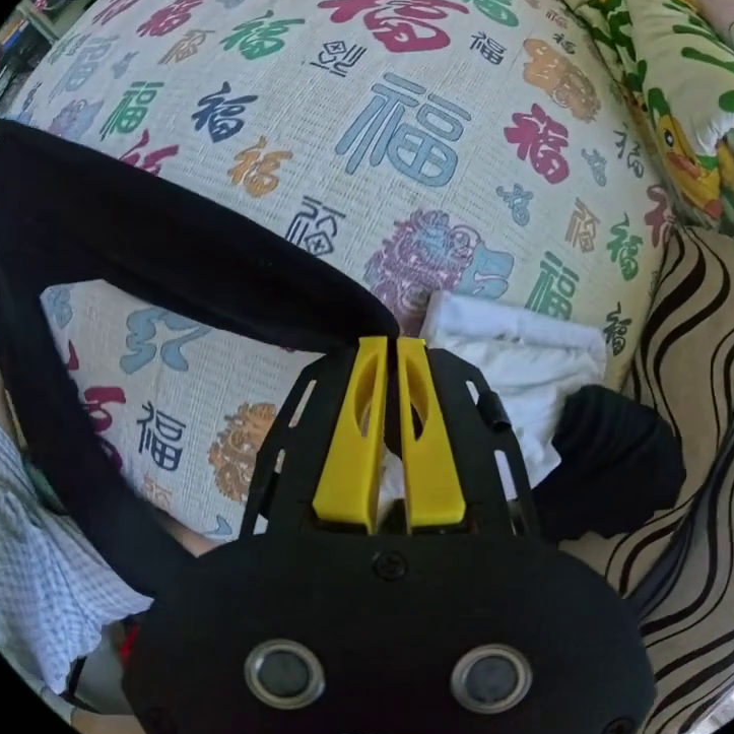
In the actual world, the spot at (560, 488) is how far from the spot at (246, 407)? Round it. 14 inches
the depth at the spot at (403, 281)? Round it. 10 inches
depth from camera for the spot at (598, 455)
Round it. 9 inches
